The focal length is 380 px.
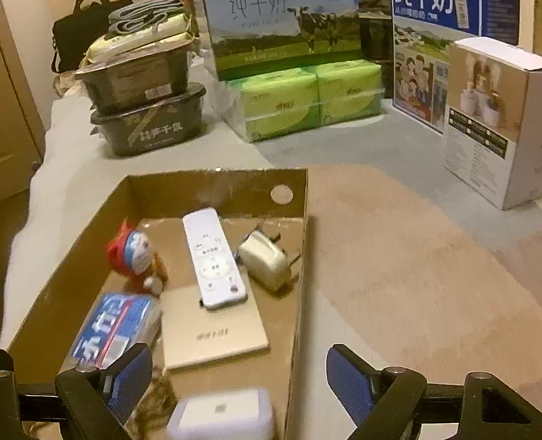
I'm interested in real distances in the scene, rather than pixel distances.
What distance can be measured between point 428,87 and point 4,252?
1544 mm

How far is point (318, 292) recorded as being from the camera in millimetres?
353

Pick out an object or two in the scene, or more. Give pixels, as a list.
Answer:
- cardboard box (295, 309)

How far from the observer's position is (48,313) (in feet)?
0.94

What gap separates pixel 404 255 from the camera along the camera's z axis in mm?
384

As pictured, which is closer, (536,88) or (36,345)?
(36,345)

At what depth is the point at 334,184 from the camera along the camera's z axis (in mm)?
503

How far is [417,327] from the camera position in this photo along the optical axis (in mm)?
309

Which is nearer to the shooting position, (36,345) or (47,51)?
(36,345)

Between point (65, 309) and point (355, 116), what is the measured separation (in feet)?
1.82

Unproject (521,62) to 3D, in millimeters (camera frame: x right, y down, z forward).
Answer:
(285, -184, 347)

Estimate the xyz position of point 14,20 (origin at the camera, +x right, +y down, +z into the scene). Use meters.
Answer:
(-1.075, -0.911, 1.257)

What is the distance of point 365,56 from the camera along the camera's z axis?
2.288 feet

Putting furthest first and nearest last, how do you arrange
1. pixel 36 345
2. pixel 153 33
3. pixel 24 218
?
pixel 24 218, pixel 153 33, pixel 36 345

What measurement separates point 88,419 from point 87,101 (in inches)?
44.99

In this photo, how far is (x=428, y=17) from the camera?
20.91 inches

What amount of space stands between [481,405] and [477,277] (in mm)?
321

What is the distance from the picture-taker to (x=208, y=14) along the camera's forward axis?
1.802 feet
